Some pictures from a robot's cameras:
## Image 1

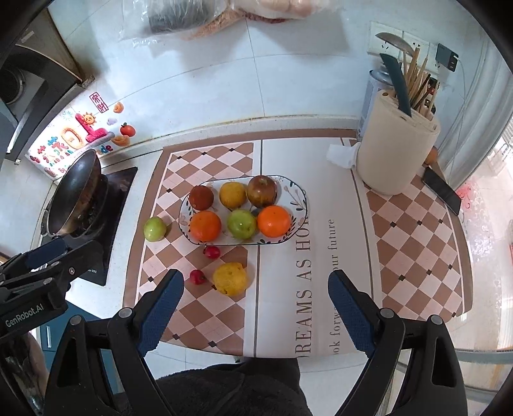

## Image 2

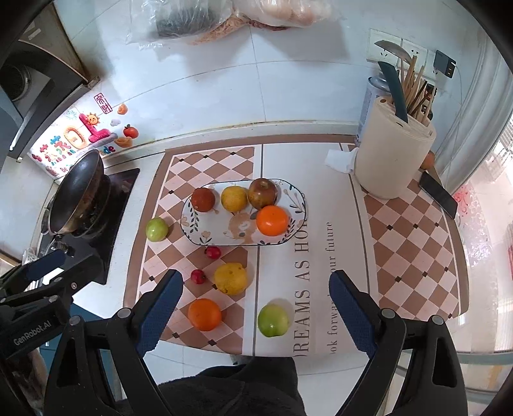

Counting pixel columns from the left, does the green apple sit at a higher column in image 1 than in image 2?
no
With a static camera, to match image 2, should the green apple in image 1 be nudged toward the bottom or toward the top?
toward the bottom
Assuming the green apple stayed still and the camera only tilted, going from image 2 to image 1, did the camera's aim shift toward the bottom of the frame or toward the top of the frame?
toward the bottom of the frame
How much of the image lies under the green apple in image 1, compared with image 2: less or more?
more
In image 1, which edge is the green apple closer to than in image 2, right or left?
left
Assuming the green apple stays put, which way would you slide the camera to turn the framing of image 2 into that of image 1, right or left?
right
